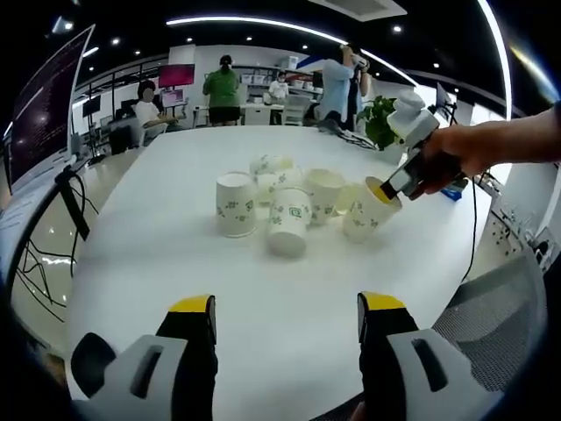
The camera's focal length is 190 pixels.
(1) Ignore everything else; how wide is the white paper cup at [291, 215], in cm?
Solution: 5.1 centimetres.
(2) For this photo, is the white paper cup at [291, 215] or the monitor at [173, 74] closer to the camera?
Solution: The white paper cup.
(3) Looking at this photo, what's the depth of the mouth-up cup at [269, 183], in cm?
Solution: 33.2 centimetres.
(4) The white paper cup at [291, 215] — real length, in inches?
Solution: 4.0 inches.
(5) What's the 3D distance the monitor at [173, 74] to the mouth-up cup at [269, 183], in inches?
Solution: 108.1 inches.
